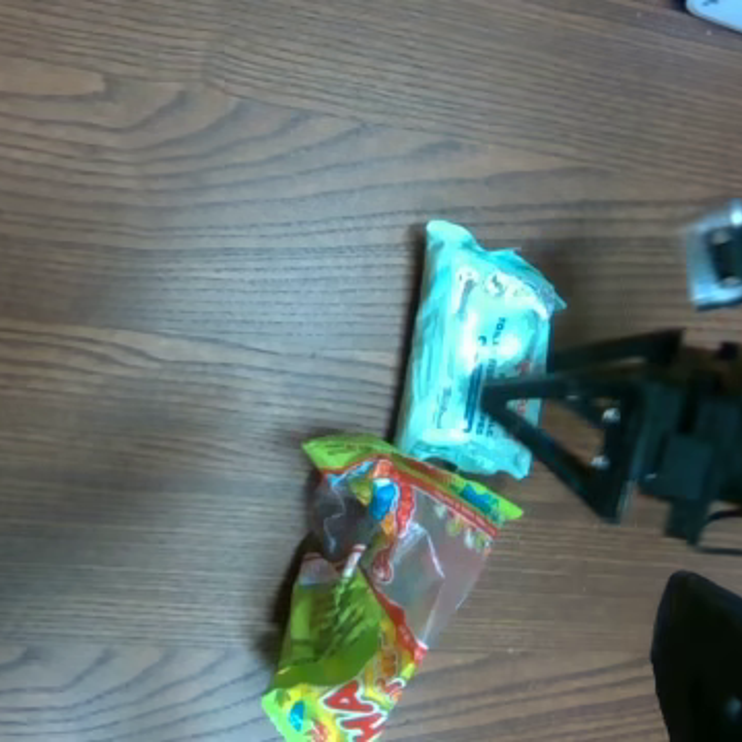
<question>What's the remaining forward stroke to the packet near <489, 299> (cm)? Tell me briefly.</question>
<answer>Still 24.7 centimetres.</answer>
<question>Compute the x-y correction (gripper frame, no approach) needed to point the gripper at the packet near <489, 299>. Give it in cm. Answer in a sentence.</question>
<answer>It's 9.9 centimetres to the right and 4.3 centimetres down in the gripper's frame.</answer>
